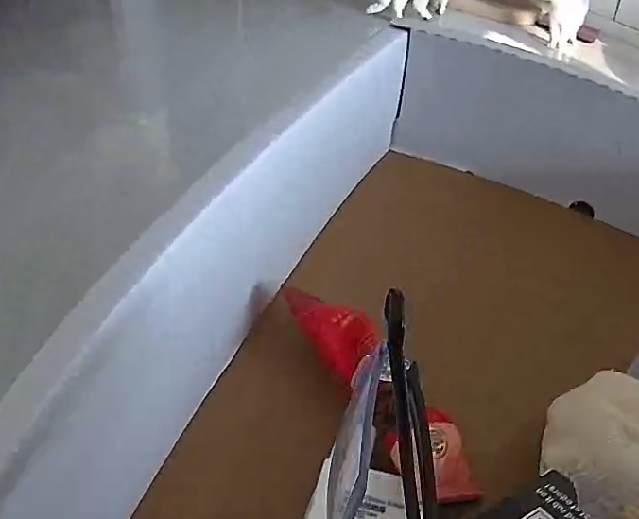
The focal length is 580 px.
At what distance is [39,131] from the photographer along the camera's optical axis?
1.707 m

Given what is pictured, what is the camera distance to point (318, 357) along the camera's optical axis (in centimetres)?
27.9

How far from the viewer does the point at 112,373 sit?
0.602 feet

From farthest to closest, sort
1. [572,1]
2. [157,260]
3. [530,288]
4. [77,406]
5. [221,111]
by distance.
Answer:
[572,1] > [221,111] > [530,288] > [157,260] > [77,406]

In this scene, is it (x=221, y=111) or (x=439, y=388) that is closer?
(x=439, y=388)

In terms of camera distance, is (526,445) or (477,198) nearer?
(526,445)

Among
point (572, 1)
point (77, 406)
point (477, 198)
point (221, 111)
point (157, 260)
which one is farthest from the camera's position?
point (572, 1)

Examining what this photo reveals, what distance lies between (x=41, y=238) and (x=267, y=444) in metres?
1.237

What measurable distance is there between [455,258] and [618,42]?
8.731 feet

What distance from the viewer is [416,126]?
40.4 centimetres

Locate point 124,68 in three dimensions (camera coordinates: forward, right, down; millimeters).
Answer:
(2015, -709, -748)

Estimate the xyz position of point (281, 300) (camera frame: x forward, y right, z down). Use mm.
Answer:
(305, -20, 21)

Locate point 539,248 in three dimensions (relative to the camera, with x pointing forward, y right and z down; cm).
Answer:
(35.2, 13.6, -1.2)

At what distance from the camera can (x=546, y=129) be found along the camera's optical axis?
360 millimetres

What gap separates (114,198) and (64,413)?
131.5 centimetres

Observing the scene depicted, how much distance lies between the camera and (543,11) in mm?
2368

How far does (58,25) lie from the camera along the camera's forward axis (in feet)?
8.401

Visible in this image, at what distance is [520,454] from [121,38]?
2.477 metres

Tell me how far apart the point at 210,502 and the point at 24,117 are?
195.7 cm

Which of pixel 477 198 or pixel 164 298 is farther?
pixel 477 198

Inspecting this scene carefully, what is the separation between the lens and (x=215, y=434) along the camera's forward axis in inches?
9.70

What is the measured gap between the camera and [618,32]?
7.890 feet

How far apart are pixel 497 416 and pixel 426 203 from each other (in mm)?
163
